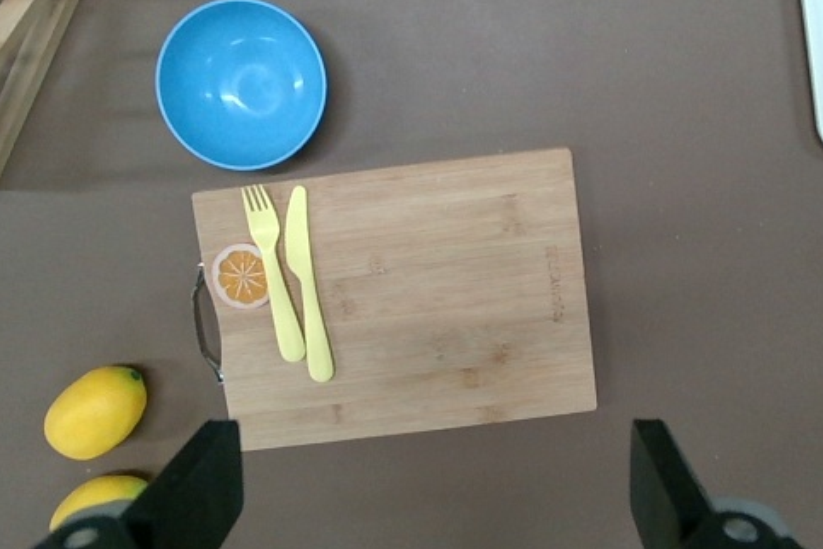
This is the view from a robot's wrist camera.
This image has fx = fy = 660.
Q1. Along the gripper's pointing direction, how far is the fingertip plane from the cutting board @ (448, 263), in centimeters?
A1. 40.7 centimeters

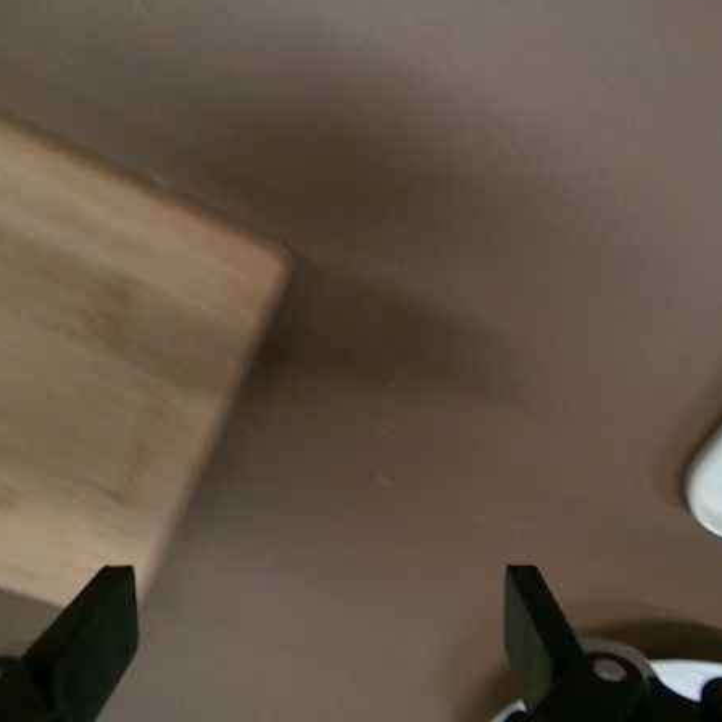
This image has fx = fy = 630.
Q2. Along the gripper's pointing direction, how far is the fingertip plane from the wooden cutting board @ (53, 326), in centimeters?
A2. 10.3 centimeters

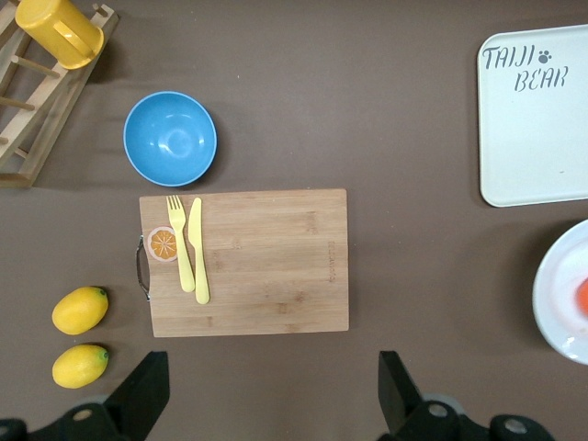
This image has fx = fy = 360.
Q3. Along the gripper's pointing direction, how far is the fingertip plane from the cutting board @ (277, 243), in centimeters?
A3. 40.9 centimeters

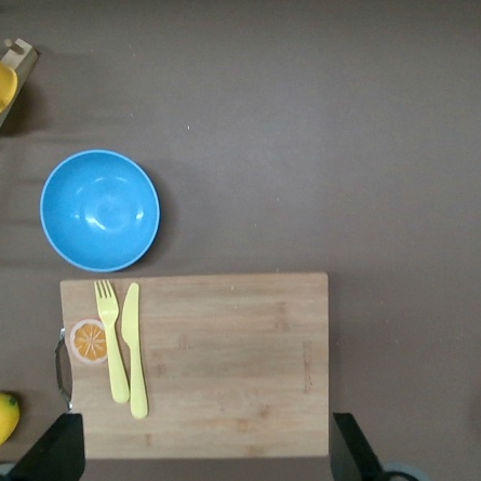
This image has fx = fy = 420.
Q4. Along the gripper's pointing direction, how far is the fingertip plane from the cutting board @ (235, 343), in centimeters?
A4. 34.8 centimeters

